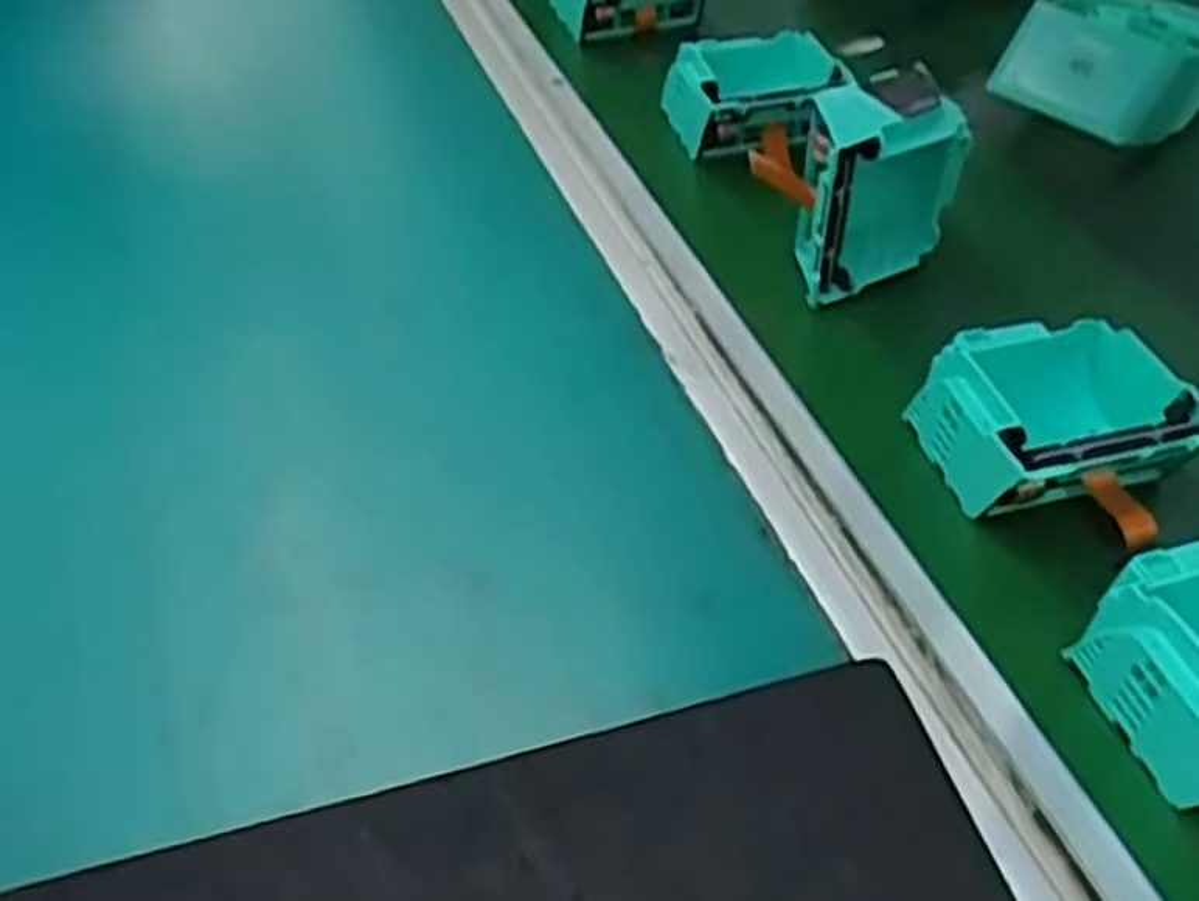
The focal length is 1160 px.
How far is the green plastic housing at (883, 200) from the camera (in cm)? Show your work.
Edge pixels: (884, 70), (858, 292)
Real size ≈ 9.0 cm
Apparent size = √((884 - 858)² + (292 - 70)²) = 224 px
Distance = focal length · real size / apparent size = 1160 · 9.0 / 224 = 46.6 cm
